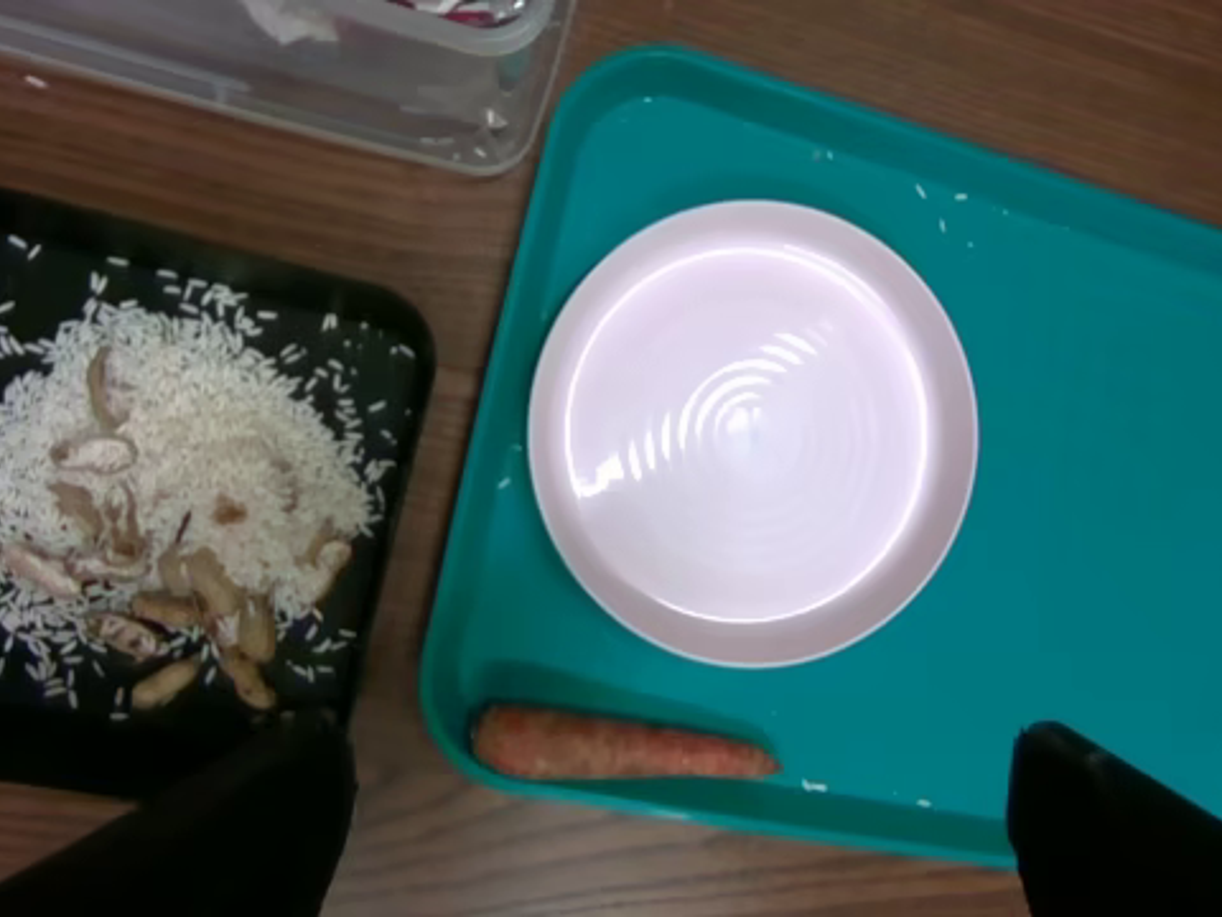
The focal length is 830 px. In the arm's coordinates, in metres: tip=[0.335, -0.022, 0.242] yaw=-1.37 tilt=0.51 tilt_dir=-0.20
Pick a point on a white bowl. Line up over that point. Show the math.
White bowl: at (752, 398)
Where the gripper would land: (556, 551)
Error right in the image ≈ 0.082 m
Error up in the image ≈ 0.062 m
Image right, in the arm's axes = (cos(yaw), sin(yaw)) = (cos(-1.37), sin(-1.37)) = (0.199, -0.980)
Image up, in the arm's axes = (-sin(yaw), cos(yaw)) = (0.980, 0.199)
Move = error right × image right + error up × image up = 0.082 × (0.199, -0.980) + 0.062 × (0.980, 0.199) = (0.077, -0.068) m
New position = tip + move = (0.335, -0.022) + (0.077, -0.068) = (0.412, -0.090) m
Length of the move = √(0.077² + (-0.068)²) = 0.103 m
Already lined up (within 0.02 m)? 0.103 ≥ 0.02, so no
